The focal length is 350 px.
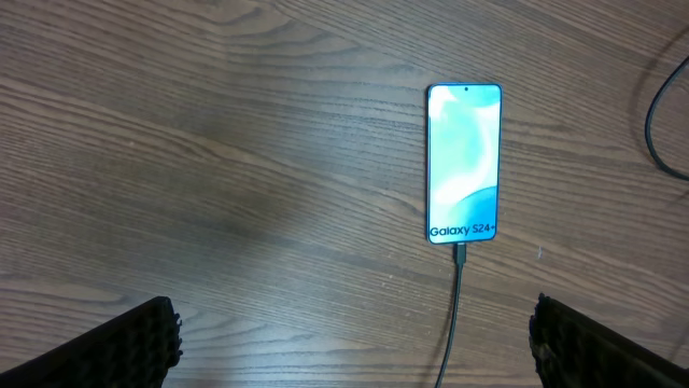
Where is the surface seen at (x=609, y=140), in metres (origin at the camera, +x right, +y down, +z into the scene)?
(0.288, -0.059, 0.377)

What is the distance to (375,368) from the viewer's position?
0.378 meters

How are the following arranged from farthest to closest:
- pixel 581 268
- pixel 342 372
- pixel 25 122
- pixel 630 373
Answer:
pixel 581 268 > pixel 342 372 > pixel 25 122 > pixel 630 373

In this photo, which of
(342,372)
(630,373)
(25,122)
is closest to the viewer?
(630,373)

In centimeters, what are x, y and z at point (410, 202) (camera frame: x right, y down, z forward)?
(6.6, 0.7, 35.2)

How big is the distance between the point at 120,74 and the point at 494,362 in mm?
480

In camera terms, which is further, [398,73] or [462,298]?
[462,298]

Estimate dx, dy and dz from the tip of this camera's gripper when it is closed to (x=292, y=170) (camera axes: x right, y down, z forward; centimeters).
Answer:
(-4.8, -5.6, 23.3)

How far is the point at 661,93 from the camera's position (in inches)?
14.01

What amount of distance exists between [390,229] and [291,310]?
0.129 metres

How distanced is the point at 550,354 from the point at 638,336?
488 mm

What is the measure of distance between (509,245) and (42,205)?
450mm

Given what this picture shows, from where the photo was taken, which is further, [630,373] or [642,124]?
[642,124]

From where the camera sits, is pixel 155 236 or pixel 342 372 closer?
pixel 155 236

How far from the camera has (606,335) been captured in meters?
0.071

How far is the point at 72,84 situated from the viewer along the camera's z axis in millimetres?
288

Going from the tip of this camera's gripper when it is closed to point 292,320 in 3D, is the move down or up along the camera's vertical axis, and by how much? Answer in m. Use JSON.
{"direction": "down", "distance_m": 0.094}

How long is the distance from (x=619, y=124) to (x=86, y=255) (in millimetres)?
551

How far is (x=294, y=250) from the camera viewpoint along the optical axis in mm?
342

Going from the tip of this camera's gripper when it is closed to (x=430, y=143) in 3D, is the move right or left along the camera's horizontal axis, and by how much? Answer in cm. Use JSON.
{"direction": "right", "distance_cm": 8.3}

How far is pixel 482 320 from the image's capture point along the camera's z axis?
389mm

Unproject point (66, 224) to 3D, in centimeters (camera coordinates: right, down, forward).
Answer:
(-24.6, 2.7, 30.6)

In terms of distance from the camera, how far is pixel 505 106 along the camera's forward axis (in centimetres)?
35.1

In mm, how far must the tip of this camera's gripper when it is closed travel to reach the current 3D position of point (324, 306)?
274

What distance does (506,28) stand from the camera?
1.110ft

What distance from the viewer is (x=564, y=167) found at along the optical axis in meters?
0.373

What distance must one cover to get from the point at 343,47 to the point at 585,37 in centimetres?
25.0
